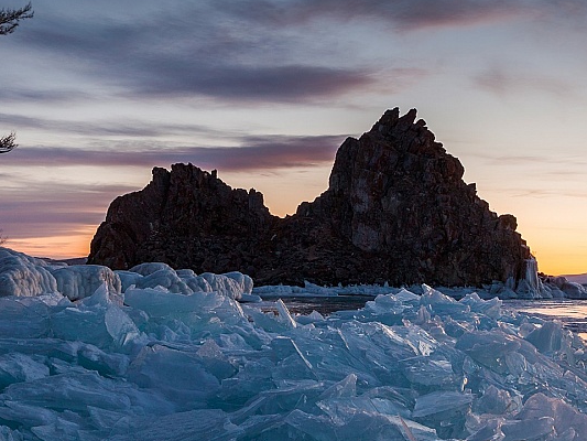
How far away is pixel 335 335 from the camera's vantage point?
307 centimetres

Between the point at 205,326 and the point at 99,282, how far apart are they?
36.2ft

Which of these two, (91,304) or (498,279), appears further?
(498,279)

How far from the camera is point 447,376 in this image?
276cm

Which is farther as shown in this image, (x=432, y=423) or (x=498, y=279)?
(x=498, y=279)

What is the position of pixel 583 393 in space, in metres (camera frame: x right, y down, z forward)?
(1.63, 0.98, 3.70)

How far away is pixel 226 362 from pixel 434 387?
2.90ft

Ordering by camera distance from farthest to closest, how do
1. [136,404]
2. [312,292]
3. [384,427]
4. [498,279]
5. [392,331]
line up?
[498,279] > [312,292] > [392,331] > [136,404] > [384,427]

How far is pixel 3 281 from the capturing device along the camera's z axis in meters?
11.5

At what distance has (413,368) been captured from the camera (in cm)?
277

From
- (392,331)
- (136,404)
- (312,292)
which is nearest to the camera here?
(136,404)

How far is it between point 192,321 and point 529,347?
6.34 feet

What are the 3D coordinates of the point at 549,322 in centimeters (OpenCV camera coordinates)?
(201, 81, 518)

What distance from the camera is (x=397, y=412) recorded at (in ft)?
7.49

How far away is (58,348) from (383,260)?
7722 centimetres

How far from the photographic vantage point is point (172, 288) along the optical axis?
16.4 metres

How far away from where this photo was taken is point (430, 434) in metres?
2.00

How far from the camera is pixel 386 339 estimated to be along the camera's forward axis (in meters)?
3.15

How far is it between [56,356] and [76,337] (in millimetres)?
214

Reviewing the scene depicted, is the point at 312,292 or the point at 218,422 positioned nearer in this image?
the point at 218,422

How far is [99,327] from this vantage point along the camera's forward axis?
3.09m

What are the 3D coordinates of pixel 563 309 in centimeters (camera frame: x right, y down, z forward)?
(1035, 344, 2528)

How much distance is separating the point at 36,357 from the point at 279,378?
3.65 ft
